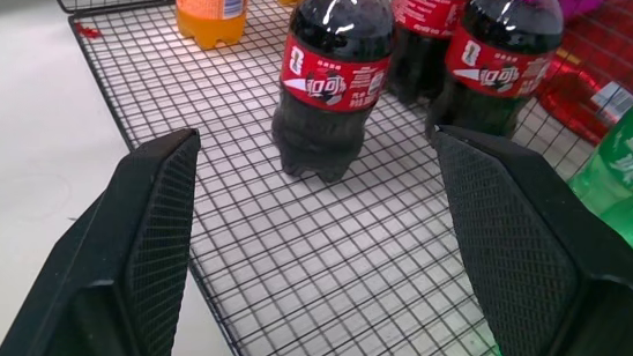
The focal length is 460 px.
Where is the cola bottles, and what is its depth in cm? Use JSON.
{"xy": [339, 50], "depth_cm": 24.5}
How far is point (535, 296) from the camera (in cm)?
6.6
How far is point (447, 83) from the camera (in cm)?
30.9
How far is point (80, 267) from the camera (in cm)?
6.0
